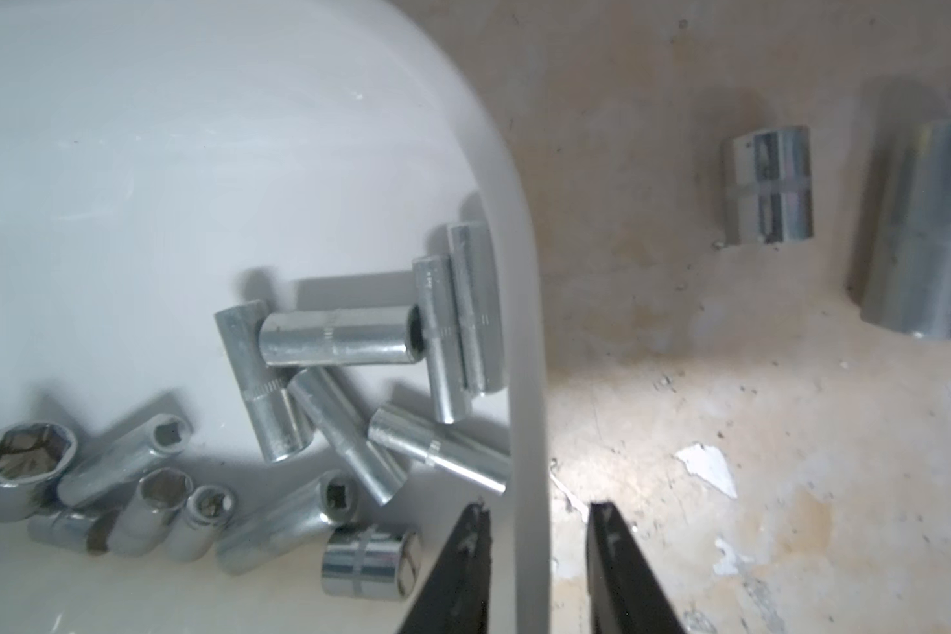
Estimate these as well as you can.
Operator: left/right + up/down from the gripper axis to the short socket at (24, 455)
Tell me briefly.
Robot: Move 17.7 cm to the left and 3.2 cm down.
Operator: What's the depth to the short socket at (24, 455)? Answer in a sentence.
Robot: Along the camera's viewing axis, the short socket at (24, 455) is 15.3 cm out.
